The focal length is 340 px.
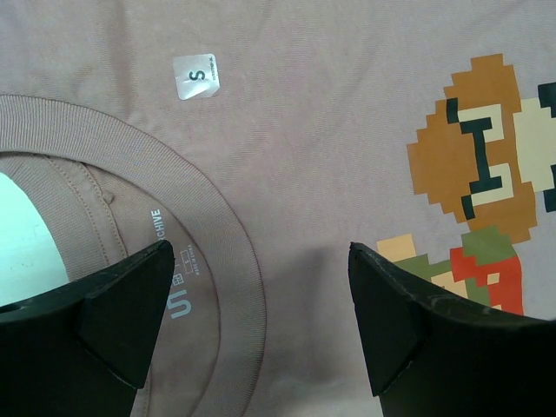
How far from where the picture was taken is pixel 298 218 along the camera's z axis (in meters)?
0.17

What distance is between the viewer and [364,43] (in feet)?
0.58

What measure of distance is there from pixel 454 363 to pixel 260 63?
15.0cm

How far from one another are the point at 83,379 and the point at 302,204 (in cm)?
11.8

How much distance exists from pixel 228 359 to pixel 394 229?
108 millimetres

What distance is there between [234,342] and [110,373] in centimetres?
8.1

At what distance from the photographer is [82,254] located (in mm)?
152

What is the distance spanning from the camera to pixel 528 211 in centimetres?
19.8

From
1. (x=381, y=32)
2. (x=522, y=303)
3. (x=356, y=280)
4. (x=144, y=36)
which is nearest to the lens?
(x=356, y=280)

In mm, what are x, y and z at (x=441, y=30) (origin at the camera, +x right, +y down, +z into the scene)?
(93, -99, 185)

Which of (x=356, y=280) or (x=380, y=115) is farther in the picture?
(x=380, y=115)

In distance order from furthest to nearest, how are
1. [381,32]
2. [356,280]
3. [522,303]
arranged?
1. [522,303]
2. [381,32]
3. [356,280]

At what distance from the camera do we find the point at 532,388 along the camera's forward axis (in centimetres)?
4.7

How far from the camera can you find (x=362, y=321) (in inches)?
4.88

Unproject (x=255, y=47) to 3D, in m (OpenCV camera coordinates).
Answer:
(-0.008, -0.080, 0.165)

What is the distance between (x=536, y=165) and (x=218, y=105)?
0.19 metres

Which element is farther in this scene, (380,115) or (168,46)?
(380,115)

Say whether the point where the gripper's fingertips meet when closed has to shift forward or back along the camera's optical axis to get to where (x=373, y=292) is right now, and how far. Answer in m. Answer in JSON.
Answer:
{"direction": "back", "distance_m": 0.040}

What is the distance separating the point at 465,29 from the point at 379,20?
0.05 metres

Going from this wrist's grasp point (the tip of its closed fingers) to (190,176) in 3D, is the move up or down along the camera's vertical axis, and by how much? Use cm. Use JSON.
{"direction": "up", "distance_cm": 3.3}

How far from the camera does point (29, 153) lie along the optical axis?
0.483 ft

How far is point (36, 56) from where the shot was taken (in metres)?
0.14

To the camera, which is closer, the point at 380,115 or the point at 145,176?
the point at 145,176

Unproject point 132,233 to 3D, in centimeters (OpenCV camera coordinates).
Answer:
(-6.4, 1.0, 15.7)

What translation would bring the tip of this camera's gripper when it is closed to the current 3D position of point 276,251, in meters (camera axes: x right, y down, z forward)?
(0.008, 0.003, 0.021)

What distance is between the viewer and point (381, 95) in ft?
0.59

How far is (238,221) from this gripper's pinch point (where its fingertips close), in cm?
2.3
